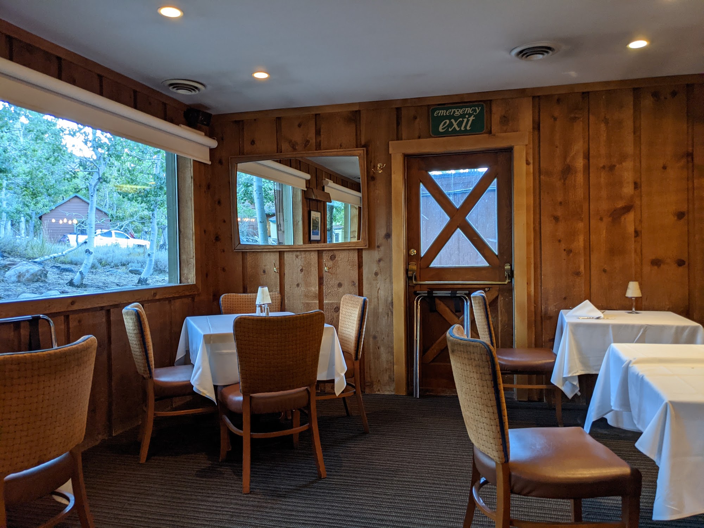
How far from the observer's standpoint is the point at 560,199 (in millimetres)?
3996

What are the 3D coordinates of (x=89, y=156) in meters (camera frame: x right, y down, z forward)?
(-1.81, -0.74, 3.39)

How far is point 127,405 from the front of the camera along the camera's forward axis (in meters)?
3.54

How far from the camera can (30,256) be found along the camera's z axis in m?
2.98

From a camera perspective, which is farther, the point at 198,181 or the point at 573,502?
the point at 198,181

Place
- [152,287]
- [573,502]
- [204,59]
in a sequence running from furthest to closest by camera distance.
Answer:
[152,287], [204,59], [573,502]

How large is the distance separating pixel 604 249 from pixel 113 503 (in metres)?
3.77

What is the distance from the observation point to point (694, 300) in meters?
3.76

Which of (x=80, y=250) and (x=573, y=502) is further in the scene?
(x=80, y=250)

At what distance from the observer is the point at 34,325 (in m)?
2.77

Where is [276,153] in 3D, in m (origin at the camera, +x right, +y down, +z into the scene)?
(-0.69, -1.02, 4.50)

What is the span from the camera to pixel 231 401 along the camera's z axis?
2633 millimetres

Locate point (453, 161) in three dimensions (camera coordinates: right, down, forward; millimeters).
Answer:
(886, -893, 4285)

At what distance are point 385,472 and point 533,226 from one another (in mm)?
2358

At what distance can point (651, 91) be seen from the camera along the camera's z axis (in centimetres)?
383

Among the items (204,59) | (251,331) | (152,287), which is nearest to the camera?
(251,331)

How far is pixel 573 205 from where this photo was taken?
3.97m

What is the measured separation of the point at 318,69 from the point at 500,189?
1810 mm

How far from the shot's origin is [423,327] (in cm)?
438

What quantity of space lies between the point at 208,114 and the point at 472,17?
8.52ft

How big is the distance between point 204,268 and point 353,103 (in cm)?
201

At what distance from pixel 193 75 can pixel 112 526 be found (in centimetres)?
291
